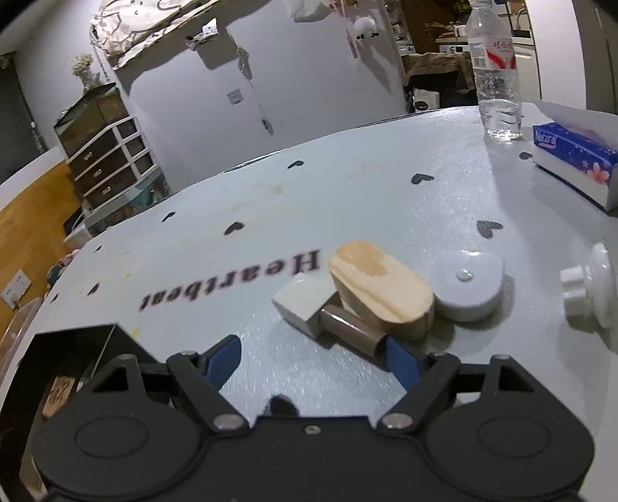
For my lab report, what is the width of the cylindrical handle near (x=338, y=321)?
about 1.6 centimeters
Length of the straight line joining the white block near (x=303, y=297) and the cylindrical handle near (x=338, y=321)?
about 3.4 centimeters
